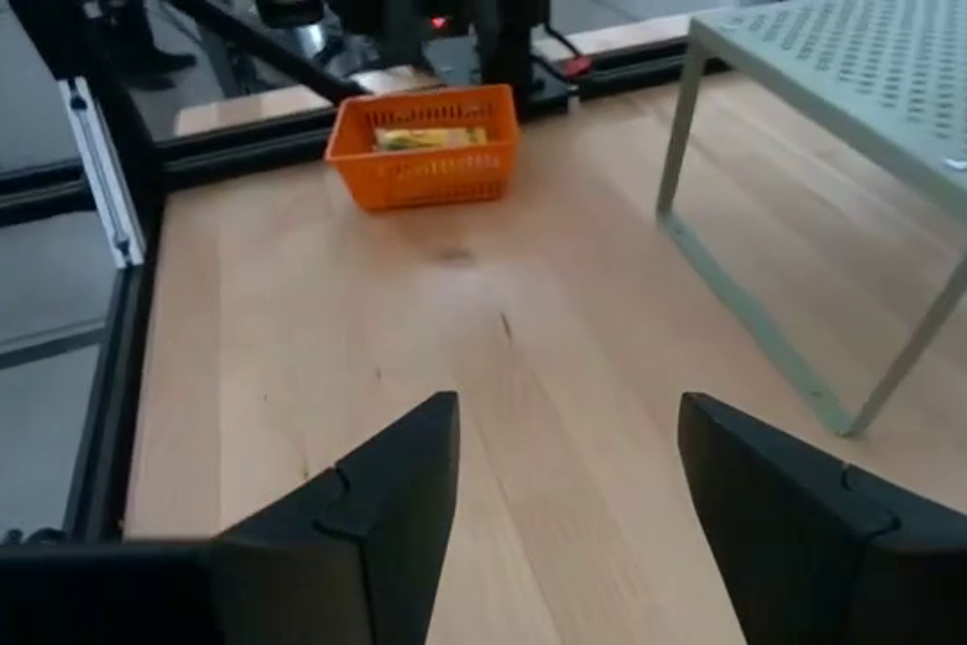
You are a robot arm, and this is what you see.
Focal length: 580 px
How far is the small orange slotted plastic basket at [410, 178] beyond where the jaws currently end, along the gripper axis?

The approach depth from the fingertips to the small orange slotted plastic basket at [410, 178] is about 382 mm.

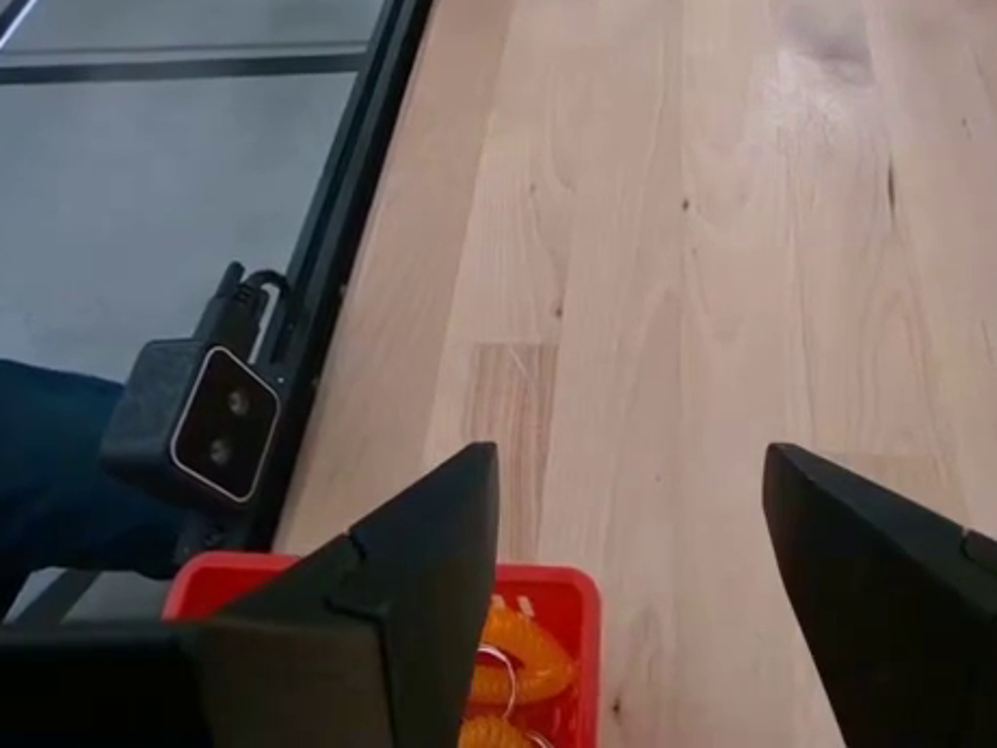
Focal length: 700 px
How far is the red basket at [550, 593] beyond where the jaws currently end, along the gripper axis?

The approach depth from the fingertips to the red basket at [550, 593] is about 50 mm.

